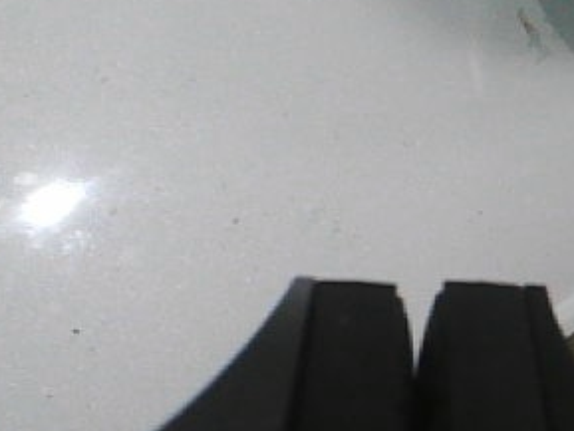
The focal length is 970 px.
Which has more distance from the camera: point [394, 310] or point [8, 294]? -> point [8, 294]
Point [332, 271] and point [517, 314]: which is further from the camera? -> point [332, 271]
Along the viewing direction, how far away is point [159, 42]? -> approx. 38.2 cm
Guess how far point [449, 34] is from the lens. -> approx. 36.4 cm
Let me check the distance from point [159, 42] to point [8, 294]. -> approx. 10.7 cm
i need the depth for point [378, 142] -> approx. 35.1 cm
